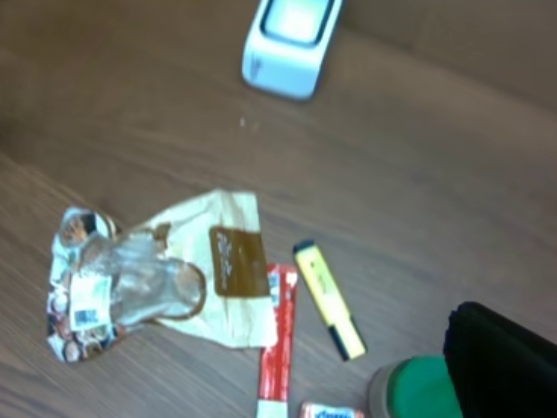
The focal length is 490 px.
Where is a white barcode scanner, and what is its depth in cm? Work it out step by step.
Pixel: (294, 24)
Edges: (254, 19), (328, 43)
Apparent span = sqrt((328 - 254)^2 + (43 - 19)^2) = 78 px
Physical span ≈ 8.9 cm
Depth = focal length * physical span / apparent span = 490 * 8.9 / 78 = 55.9 cm
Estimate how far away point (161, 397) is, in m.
0.454
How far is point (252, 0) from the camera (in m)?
0.682
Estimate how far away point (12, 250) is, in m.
0.530
